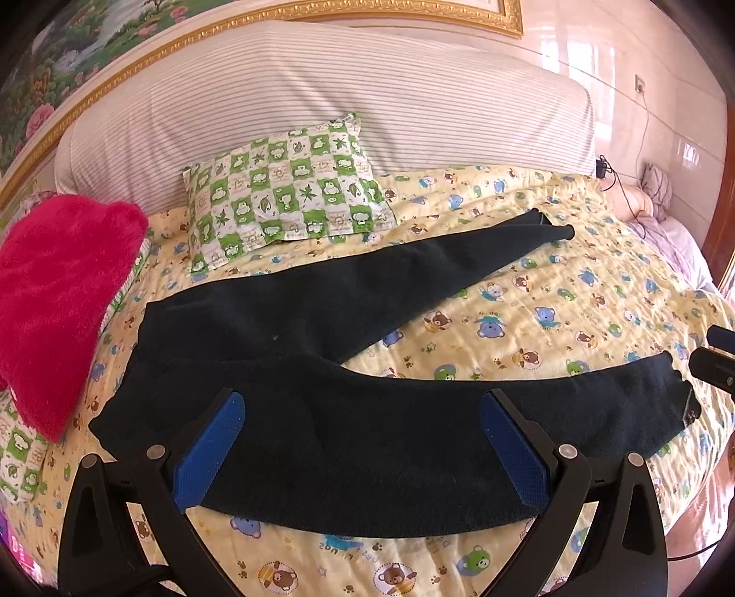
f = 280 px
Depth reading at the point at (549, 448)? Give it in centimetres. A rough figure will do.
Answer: 6
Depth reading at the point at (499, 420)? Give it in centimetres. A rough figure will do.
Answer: 9
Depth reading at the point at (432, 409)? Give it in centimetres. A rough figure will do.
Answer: 22
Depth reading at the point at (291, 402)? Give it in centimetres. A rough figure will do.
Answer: 23
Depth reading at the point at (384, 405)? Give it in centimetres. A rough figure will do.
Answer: 23
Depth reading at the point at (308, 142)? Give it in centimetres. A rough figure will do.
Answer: 42
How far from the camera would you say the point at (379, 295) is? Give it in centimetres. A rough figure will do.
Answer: 32
